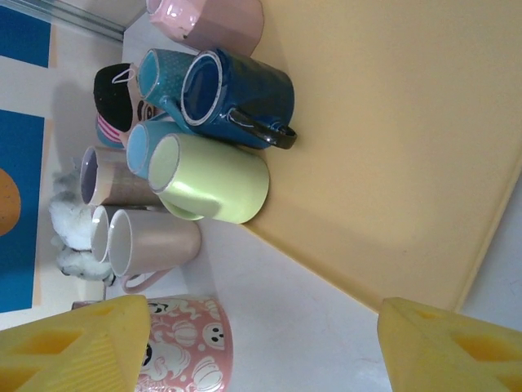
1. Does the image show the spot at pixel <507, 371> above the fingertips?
No.
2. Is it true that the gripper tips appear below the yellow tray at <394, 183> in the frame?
Yes.
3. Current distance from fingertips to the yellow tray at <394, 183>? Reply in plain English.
The yellow tray at <394, 183> is located 18.8 centimetres from the end effector's fingertips.
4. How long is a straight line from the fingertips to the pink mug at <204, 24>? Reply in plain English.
Distance from the fingertips to the pink mug at <204, 24>: 32.1 centimetres.
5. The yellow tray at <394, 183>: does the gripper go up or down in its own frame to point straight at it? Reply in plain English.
To aim directly at the yellow tray at <394, 183>, the end effector must shift, in its own frame, down.
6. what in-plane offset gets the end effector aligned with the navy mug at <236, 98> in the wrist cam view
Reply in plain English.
Aligning the claw with the navy mug at <236, 98> in the end effector's frame takes 2.4 centimetres left and 2.2 centimetres up.
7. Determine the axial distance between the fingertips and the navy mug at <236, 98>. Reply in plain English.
Along the gripper's pointing direction, the navy mug at <236, 98> lies ahead of the fingertips by 22.4 centimetres.
